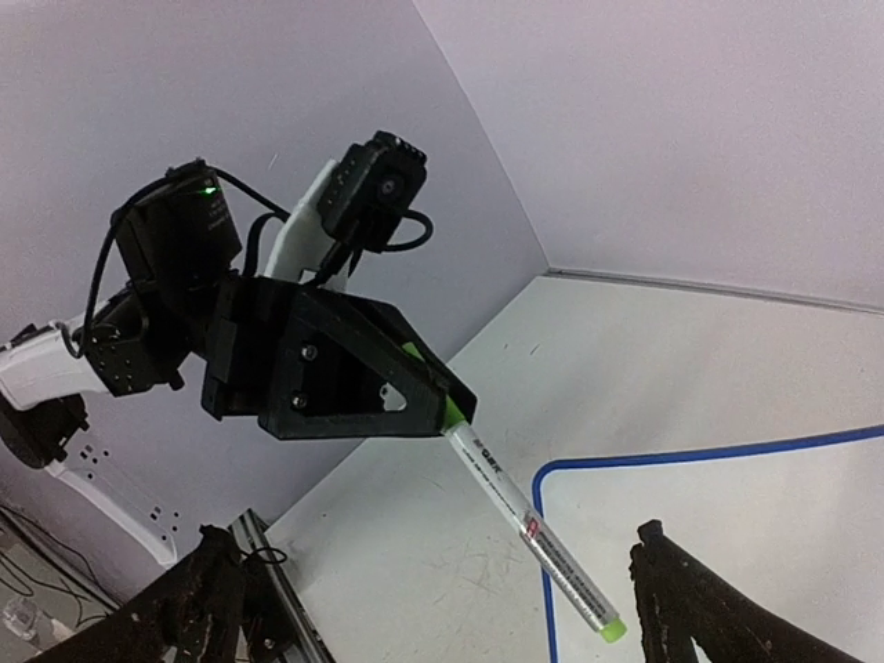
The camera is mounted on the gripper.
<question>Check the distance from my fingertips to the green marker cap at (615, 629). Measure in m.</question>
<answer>0.086 m</answer>
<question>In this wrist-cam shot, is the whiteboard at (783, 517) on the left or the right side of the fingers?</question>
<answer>Right</answer>
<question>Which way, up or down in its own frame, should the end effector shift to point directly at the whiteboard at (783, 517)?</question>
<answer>Down</answer>
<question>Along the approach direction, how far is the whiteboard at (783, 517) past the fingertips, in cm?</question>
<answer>7.8 cm</answer>
